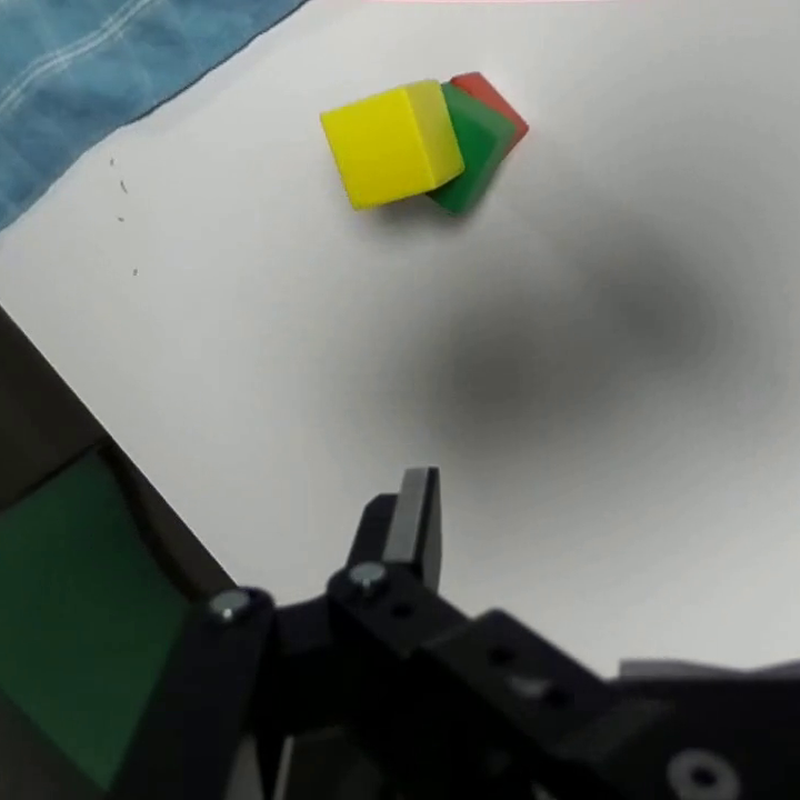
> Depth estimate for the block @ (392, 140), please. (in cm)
36.8
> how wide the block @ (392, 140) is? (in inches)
2.4
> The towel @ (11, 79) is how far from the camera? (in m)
0.571
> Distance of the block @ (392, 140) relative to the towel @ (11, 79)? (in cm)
39.0
